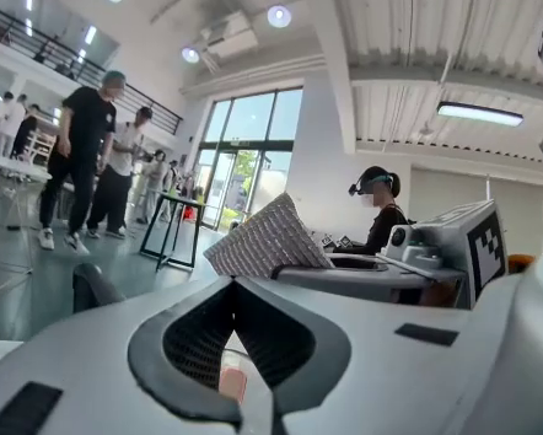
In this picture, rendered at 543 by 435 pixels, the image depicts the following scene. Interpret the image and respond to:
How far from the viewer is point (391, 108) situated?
217.7cm

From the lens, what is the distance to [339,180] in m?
3.473

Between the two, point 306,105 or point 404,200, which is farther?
point 306,105

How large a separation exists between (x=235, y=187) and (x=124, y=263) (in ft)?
11.588

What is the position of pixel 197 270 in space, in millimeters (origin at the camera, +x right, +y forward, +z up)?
(-811, 1990, -629)

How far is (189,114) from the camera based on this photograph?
211.36 inches

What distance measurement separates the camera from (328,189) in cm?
353.7

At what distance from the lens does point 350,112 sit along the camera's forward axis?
213.8cm

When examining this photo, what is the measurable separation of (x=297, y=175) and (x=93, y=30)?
697.0cm

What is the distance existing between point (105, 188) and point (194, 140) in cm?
410.5

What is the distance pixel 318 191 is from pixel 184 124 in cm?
503.6

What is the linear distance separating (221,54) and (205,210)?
475.9 cm

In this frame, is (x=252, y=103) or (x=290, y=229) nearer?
(x=290, y=229)

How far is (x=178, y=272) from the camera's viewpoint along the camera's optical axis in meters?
1.751

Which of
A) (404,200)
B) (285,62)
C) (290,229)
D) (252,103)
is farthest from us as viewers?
(252,103)

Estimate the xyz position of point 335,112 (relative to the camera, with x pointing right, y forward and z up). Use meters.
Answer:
(1.474, 3.562, 2.179)

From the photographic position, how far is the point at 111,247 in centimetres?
156.6

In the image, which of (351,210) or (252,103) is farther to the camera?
(252,103)

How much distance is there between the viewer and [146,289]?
4.001 feet

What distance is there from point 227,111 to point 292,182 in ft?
11.205

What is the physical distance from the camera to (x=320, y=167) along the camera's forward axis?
3635 millimetres

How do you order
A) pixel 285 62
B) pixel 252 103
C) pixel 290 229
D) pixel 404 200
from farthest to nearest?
1. pixel 252 103
2. pixel 285 62
3. pixel 404 200
4. pixel 290 229

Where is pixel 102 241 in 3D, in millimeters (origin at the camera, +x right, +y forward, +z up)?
(-1862, 1595, -372)
